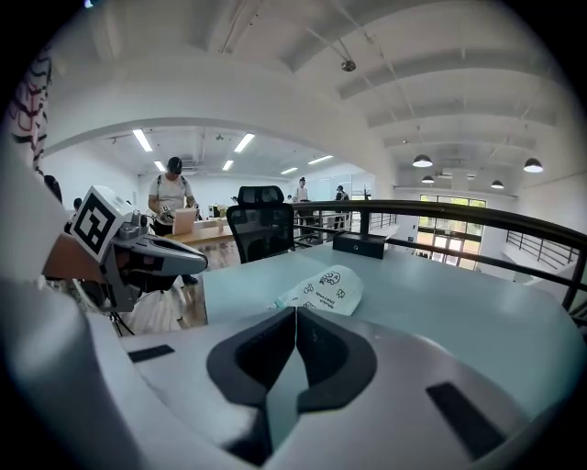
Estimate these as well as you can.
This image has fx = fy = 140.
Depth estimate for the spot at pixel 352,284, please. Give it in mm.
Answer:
284
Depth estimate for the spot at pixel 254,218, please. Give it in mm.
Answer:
999
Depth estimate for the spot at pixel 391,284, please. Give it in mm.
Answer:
354
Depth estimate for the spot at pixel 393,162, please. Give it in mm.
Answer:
4793
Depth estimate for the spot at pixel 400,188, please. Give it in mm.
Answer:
4949
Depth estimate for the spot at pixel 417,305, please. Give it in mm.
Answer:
249
